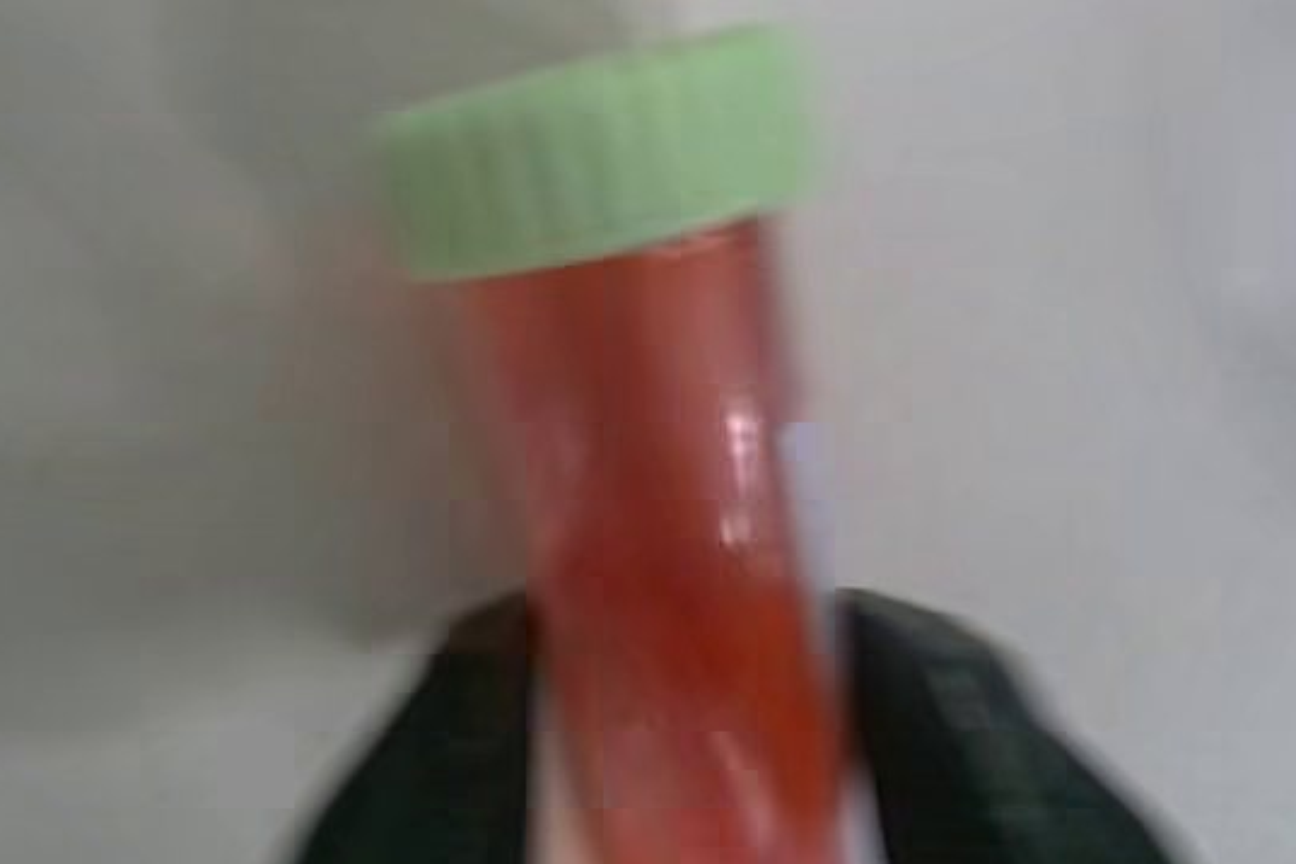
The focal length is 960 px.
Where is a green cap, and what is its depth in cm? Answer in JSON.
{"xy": [633, 150], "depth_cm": 7.2}
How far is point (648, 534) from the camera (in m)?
0.087
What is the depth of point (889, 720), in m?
0.085
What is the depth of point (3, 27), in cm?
7.9
